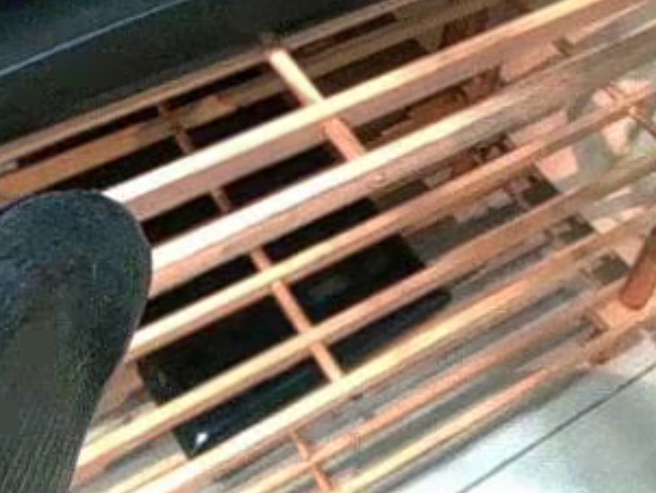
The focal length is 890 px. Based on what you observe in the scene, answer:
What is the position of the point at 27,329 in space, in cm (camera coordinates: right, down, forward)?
(-2.4, 0.6, 7.2)

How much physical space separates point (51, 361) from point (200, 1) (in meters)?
0.225

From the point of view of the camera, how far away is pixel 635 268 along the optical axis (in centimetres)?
69.0

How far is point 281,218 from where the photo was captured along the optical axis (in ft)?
0.922

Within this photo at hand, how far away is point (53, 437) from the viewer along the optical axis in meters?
0.082

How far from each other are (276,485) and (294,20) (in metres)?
0.397

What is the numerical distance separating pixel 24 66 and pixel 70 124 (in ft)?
0.108

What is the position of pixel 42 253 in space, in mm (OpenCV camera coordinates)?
(-25, 0, 80)

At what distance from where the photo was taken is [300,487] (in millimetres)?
690

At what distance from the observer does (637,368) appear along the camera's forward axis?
2.528 ft

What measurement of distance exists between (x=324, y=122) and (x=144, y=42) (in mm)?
65

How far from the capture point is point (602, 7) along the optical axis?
343 mm

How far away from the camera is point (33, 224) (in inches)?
3.43

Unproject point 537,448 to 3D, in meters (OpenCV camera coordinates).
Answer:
(0.173, 0.165, 0.746)

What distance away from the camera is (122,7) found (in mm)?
278

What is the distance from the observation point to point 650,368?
0.771 m
